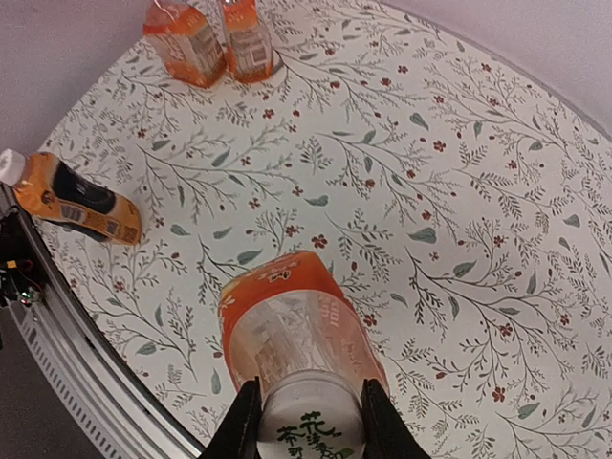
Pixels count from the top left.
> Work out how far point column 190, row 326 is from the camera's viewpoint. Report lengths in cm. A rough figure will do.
35
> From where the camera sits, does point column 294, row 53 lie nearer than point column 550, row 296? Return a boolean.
false
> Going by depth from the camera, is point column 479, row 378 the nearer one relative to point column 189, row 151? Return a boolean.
true
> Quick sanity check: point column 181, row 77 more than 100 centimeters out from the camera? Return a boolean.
false
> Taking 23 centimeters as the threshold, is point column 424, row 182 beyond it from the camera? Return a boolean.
true
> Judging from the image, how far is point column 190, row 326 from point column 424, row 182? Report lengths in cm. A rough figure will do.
33
